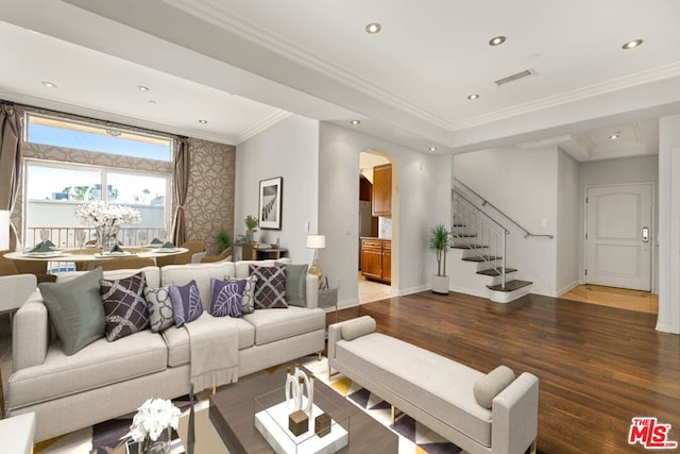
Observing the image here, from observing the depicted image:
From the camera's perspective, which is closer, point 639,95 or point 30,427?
point 30,427

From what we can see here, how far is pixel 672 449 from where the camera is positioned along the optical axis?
1.88m

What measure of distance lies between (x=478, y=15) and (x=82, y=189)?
682 cm

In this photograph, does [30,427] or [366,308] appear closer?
[30,427]

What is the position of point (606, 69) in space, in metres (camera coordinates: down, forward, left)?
(-1.87, 3.62, -3.17)

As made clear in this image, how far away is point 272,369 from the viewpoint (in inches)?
113

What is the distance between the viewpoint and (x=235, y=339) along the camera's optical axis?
247cm

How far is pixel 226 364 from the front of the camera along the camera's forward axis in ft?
8.04

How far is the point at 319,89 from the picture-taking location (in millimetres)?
3623

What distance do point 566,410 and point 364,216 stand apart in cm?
692

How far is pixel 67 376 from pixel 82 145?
535 cm

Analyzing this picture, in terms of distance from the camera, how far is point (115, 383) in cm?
204

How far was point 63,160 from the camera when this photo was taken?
5344 millimetres

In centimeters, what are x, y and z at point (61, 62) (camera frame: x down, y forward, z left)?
(-209, 385, 353)

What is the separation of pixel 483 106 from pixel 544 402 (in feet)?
13.6

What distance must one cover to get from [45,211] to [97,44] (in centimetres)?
438

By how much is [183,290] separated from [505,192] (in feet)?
21.3

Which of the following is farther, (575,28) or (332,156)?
(332,156)

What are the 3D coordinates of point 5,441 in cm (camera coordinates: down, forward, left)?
(92, 130, 143)

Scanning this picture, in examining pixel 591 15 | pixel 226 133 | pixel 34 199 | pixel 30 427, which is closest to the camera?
pixel 30 427

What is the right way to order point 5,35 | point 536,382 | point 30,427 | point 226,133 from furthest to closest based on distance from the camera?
1. point 226,133
2. point 5,35
3. point 536,382
4. point 30,427

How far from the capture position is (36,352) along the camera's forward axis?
1883mm

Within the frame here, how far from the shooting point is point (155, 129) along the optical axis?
242 inches
